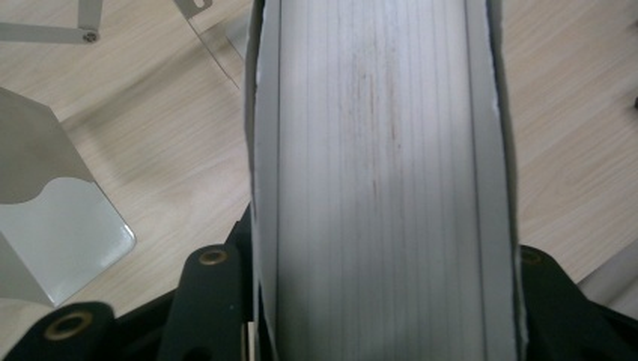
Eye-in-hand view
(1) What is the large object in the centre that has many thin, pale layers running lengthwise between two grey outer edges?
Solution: A thick book
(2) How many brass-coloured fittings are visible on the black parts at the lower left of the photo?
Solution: There are two brass-coloured fittings on the black parts at the lower left.
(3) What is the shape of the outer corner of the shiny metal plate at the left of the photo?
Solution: The outer corner of the metal plate is rounded.
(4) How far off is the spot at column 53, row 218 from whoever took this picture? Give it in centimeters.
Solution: 27.2 centimeters.
